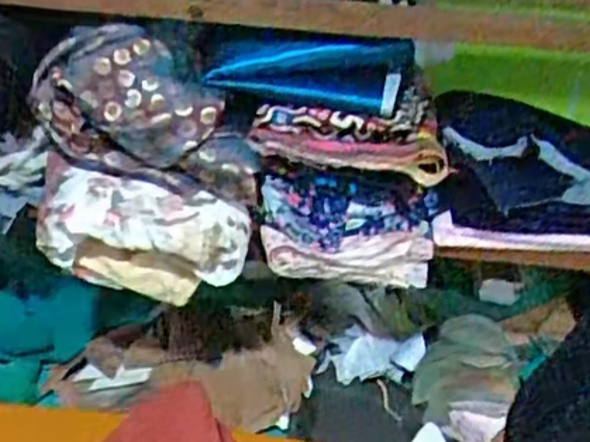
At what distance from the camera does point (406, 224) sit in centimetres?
82.9

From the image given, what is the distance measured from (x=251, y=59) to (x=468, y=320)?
491 millimetres

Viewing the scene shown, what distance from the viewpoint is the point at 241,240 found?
0.78 metres

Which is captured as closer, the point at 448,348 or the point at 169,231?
the point at 169,231

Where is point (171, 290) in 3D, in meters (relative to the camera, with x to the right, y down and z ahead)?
(-0.129, 0.073, 0.820)

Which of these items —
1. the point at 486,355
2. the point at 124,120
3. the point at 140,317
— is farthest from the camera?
the point at 140,317

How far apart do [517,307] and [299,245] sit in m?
0.50

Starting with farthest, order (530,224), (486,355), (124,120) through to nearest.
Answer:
(486,355), (530,224), (124,120)

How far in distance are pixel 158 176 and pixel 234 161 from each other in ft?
0.25

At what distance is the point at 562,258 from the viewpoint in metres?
0.84

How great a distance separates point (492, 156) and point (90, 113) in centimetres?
40.4

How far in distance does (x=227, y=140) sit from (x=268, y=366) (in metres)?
0.36

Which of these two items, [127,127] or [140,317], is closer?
[127,127]

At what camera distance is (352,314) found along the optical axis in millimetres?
1050

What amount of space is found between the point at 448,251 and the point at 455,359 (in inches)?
8.61

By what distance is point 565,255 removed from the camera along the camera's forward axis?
0.84m

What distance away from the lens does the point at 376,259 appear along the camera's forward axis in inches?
31.86

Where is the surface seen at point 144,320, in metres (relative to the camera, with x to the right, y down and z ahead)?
(-0.212, 0.140, 1.103)

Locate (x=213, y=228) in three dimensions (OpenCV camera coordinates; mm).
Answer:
(-81, 8, 778)

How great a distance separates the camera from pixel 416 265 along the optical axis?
0.82m

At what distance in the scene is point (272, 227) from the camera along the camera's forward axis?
2.670 ft

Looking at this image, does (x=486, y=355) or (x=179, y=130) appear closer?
(x=179, y=130)

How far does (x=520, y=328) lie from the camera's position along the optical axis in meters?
1.17
